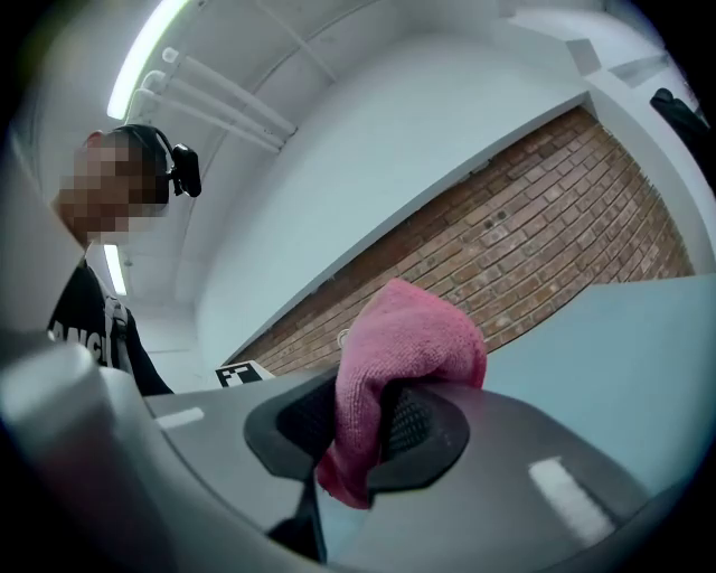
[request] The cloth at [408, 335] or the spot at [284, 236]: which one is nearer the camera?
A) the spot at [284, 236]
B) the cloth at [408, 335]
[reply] B
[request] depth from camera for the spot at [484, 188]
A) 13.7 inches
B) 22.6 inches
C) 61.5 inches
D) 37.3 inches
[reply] B
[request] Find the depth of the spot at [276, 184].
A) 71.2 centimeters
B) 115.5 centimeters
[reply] B
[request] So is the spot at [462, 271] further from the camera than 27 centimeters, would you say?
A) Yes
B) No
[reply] A
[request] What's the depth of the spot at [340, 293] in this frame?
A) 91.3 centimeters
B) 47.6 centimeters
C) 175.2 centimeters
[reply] A
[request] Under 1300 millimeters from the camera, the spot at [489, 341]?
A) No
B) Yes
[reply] B
